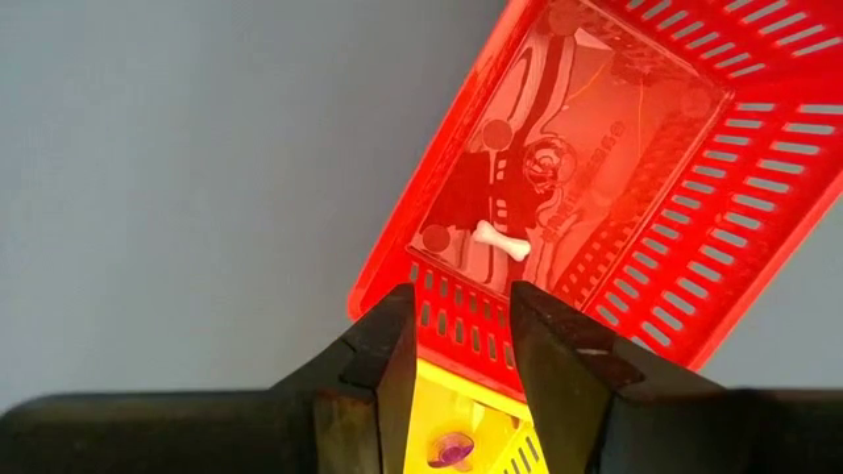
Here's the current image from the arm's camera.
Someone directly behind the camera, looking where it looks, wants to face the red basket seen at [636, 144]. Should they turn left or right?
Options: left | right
right

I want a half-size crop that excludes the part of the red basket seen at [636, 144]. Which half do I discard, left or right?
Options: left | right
right

